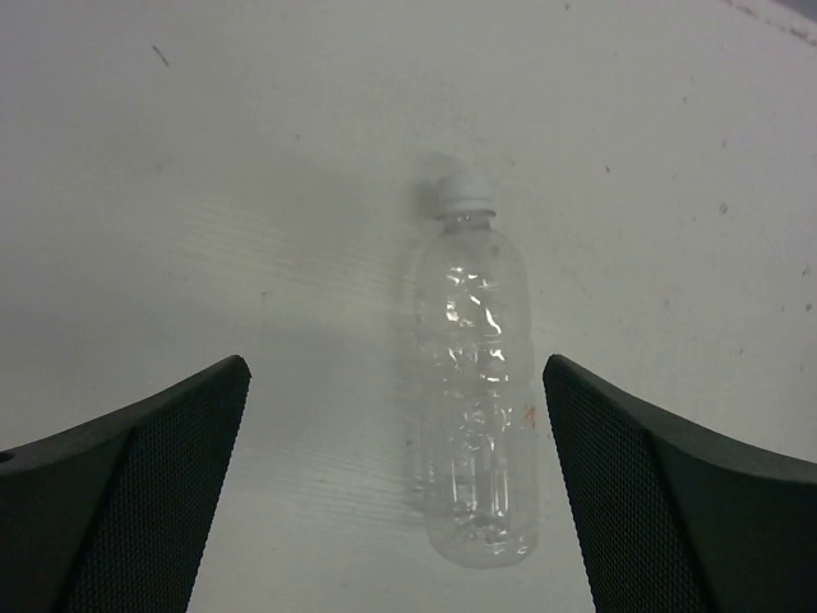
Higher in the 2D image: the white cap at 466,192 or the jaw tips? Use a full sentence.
The white cap at 466,192 is higher in the 2D image.
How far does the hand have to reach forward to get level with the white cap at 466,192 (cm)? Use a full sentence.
Measured along the approach axis, the fingertips are short of the white cap at 466,192 by 18.0 centimetres.
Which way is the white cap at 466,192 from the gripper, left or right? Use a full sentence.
To bring the tool in line with the white cap at 466,192, nudge it right.
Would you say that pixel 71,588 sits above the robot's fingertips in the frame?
No.
